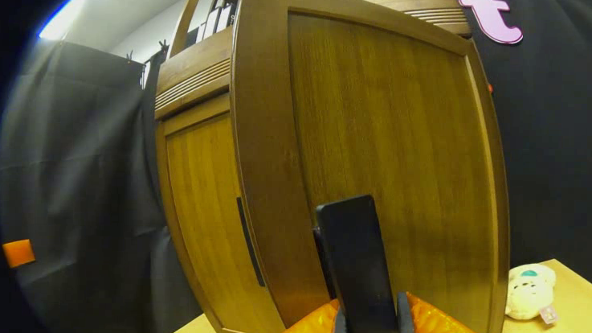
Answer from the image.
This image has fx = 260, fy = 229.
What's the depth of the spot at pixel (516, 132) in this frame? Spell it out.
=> fifty-seven centimetres
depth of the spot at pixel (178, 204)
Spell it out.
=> forty-five centimetres
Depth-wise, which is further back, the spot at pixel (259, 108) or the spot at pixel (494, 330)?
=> the spot at pixel (494, 330)
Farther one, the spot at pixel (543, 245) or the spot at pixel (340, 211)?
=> the spot at pixel (543, 245)
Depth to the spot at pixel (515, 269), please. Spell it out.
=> forty-eight centimetres
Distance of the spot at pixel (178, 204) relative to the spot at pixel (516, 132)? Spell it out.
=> ninety-two centimetres
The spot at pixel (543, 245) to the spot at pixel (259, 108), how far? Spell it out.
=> ninety-seven centimetres
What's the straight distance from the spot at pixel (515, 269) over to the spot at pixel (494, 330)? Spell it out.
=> forty-two centimetres
